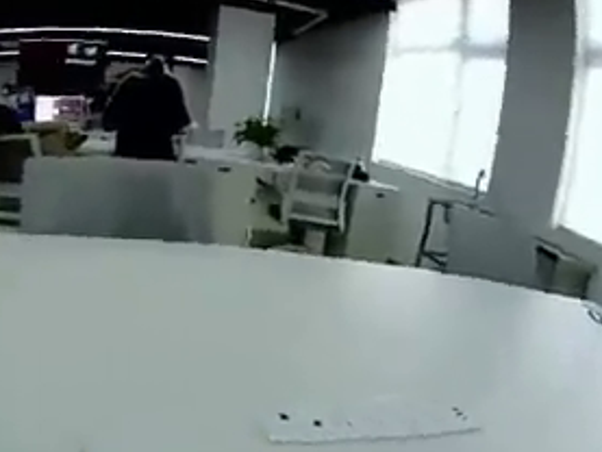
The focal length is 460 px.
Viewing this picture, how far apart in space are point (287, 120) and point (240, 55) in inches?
44.60

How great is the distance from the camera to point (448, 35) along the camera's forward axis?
12.136 ft

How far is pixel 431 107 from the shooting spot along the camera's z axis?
3.94 metres

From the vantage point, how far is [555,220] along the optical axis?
8.736 feet

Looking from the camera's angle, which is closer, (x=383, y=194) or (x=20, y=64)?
(x=20, y=64)

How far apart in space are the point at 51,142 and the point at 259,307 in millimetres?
1948

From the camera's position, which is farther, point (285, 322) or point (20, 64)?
point (20, 64)

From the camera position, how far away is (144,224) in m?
0.97

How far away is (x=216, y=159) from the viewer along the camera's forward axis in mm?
3112

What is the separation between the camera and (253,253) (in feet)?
3.11

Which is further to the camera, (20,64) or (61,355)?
(20,64)

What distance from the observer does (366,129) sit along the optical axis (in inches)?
188.67

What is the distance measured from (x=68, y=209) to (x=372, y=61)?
4.41m

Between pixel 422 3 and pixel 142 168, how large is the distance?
4004mm

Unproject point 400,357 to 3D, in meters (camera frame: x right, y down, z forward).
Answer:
(0.143, 0.172, 0.611)

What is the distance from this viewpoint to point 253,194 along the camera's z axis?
327.0cm

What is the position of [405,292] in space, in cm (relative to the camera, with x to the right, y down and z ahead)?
(21.4, 12.4, 91.4)

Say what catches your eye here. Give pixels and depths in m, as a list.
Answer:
- white power strip (370, 422): 0.437 m
- white table (120, 363): 0.433 m
